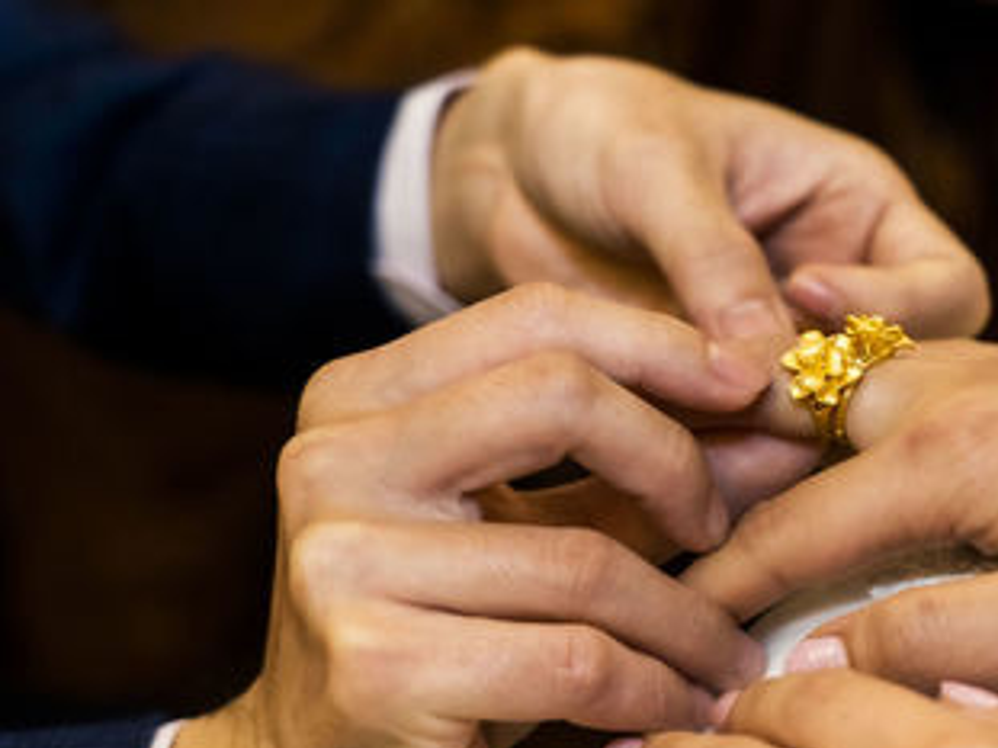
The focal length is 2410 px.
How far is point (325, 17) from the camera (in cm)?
84.2
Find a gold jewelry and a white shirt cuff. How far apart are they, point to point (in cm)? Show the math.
Gold jewelry: at (839, 367), depth ≈ 44.7 cm
White shirt cuff: at (412, 203), depth ≈ 61.1 cm
Gap across the image ≈ 11.5 cm
Depth gap = 61.1 - 44.7 = 16.4 cm
Distance = sqrt(gap across the image^2 + depth gap^2) = sqrt(11.5^2 + 16.4^2) = 20.0 cm
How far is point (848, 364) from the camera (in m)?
0.45
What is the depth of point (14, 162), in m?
0.65
